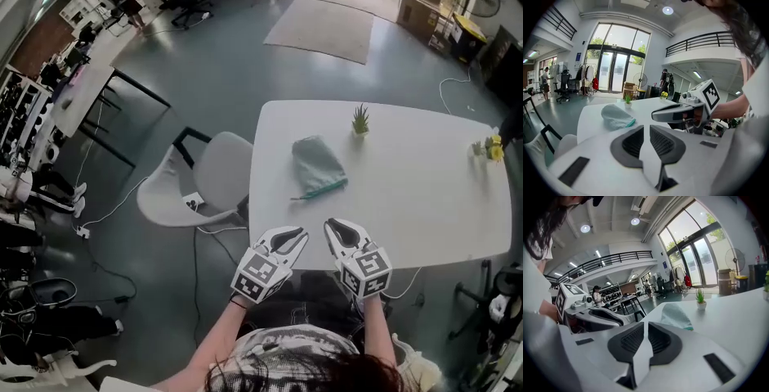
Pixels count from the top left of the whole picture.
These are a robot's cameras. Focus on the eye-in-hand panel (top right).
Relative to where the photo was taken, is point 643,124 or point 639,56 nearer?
point 643,124

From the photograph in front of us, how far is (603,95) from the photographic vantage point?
2.48m

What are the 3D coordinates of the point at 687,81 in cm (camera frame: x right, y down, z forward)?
(388.1, -149.4, 472.1)

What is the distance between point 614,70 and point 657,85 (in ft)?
9.09

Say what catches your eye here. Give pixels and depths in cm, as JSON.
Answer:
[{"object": "pouch", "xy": [615, 116], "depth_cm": 28.7}]

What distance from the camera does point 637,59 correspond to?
3.02 m

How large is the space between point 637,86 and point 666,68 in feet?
7.74

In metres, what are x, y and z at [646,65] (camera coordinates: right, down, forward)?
(0.028, -1.797, 3.095)

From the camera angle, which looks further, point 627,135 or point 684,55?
point 684,55

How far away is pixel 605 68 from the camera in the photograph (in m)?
2.58

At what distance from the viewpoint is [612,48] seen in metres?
2.29

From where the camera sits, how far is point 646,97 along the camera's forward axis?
338.9cm

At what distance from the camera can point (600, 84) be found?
2746 millimetres

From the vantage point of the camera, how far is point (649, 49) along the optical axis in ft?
9.24

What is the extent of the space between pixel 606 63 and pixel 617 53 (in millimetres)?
834

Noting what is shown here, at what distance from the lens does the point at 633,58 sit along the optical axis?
292.7 cm

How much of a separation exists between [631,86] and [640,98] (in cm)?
80.9

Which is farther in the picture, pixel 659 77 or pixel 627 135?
pixel 659 77
